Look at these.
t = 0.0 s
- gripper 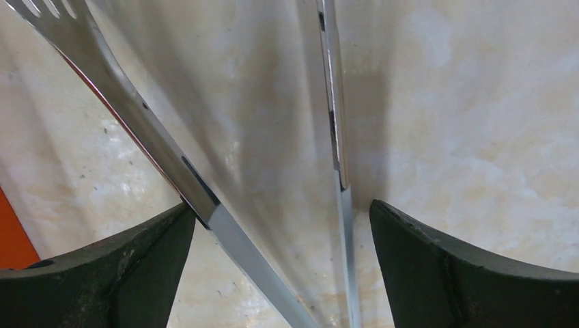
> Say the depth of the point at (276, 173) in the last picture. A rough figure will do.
Along the camera's viewing axis, the point at (276, 173) in the last picture is 14 cm out.
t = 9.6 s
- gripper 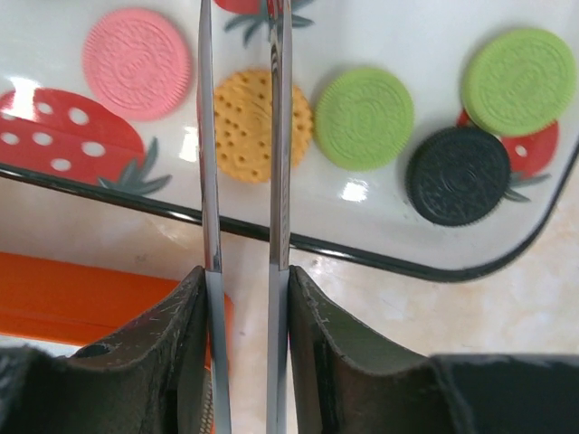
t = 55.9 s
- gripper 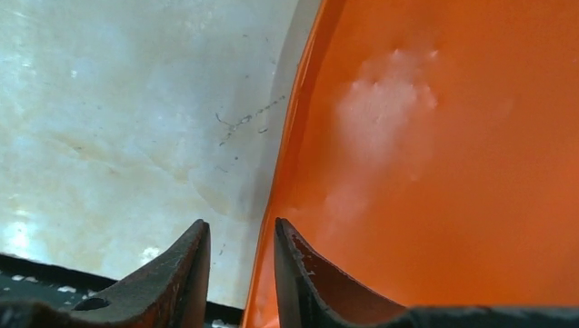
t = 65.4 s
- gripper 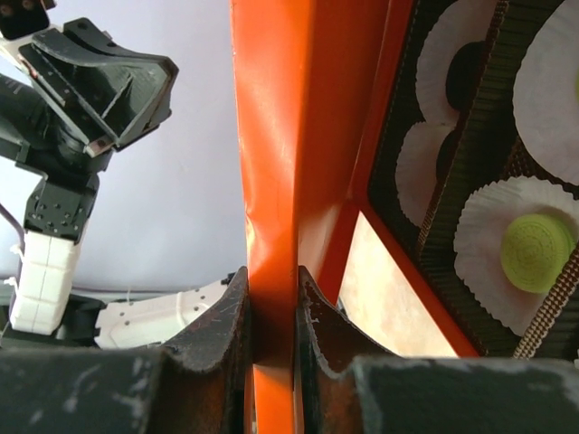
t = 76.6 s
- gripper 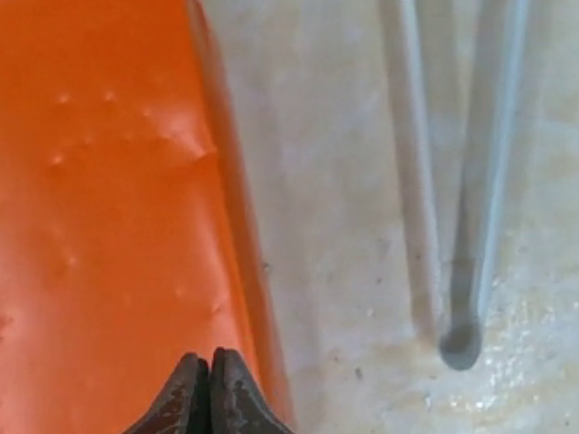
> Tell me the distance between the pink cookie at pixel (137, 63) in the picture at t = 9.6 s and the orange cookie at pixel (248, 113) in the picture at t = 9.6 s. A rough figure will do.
The distance from the pink cookie at pixel (137, 63) in the picture at t = 9.6 s to the orange cookie at pixel (248, 113) in the picture at t = 9.6 s is 5 cm.
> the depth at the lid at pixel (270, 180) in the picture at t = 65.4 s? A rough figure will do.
In camera coordinates, the lid at pixel (270, 180) in the picture at t = 65.4 s has a depth of 9 cm.
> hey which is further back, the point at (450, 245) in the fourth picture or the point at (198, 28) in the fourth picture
Comparing the point at (450, 245) in the fourth picture with the point at (198, 28) in the fourth picture, the object at greater depth is the point at (198, 28) in the fourth picture.
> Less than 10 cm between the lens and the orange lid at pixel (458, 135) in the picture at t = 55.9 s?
No
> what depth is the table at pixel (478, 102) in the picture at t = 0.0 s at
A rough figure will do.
Relative to the camera, the table at pixel (478, 102) in the picture at t = 0.0 s sits at a depth of 13 cm.
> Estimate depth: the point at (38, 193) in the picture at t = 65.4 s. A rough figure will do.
Relative to the camera, the point at (38, 193) in the picture at t = 65.4 s sits at a depth of 40 cm.
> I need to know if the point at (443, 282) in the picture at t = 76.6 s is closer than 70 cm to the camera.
Yes
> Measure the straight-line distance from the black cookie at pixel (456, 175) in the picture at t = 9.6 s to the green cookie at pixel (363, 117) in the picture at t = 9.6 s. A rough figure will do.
The real-world distance between the black cookie at pixel (456, 175) in the picture at t = 9.6 s and the green cookie at pixel (363, 117) in the picture at t = 9.6 s is approximately 5 cm.
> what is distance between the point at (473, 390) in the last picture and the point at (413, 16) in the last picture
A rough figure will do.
The distance separating the point at (473, 390) in the last picture and the point at (413, 16) in the last picture is roughly 15 cm.
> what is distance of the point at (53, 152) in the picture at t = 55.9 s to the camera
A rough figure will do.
The camera depth at the point at (53, 152) in the picture at t = 55.9 s is 15 cm.
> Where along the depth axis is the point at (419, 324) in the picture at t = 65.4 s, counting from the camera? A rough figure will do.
The camera sees the point at (419, 324) in the picture at t = 65.4 s at a depth of 35 cm.
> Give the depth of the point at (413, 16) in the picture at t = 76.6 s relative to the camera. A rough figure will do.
The estimated depth of the point at (413, 16) in the picture at t = 76.6 s from the camera is 30 cm.
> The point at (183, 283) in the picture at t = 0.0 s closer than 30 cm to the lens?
Yes
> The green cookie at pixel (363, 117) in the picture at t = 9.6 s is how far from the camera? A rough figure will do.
From where the picture was taken, the green cookie at pixel (363, 117) in the picture at t = 9.6 s is about 17 cm away.
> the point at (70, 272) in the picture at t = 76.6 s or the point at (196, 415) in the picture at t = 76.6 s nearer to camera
Between the point at (70, 272) in the picture at t = 76.6 s and the point at (196, 415) in the picture at t = 76.6 s, the one closer to the camera is the point at (196, 415) in the picture at t = 76.6 s.
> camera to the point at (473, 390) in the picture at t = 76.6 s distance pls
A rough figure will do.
The range from the camera to the point at (473, 390) in the picture at t = 76.6 s is 31 cm.
